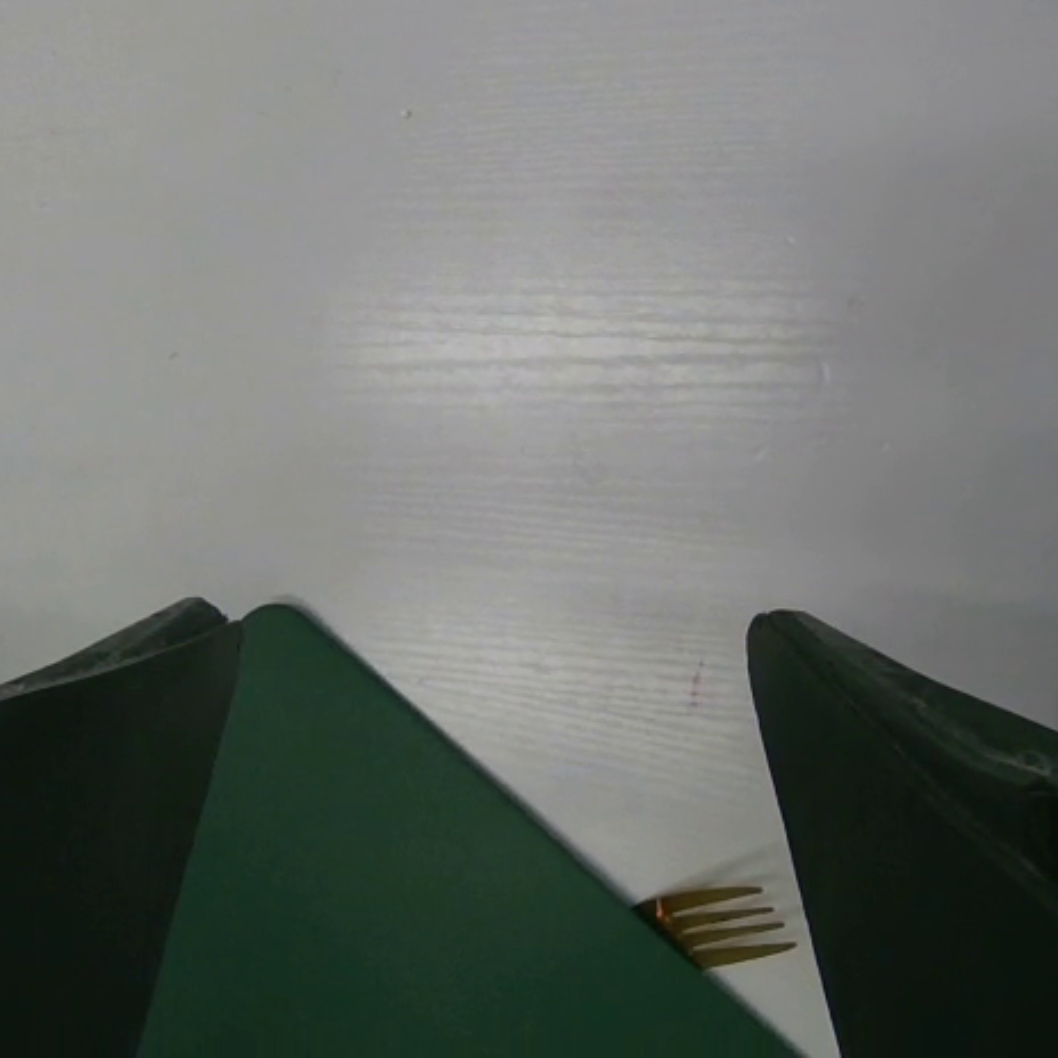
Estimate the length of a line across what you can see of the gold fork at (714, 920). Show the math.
Real span ~ 2.3 cm
Endpoints: (708, 889), (723, 965)
Apparent span = sqrt((723 - 708)**2 + (965 - 889)**2) = 77 px
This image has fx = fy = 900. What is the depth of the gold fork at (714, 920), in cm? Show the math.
Depth = focal length * real span / apparent span = 900 * 2.3 / 77 = 26.9 cm
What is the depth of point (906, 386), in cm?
23.6
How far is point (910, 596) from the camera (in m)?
0.239
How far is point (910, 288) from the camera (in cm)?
23.4
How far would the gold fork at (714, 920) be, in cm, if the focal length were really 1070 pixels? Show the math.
Depth = focal length * real span / apparent span = 1070 * 2.3 / 77 = 32.0 cm
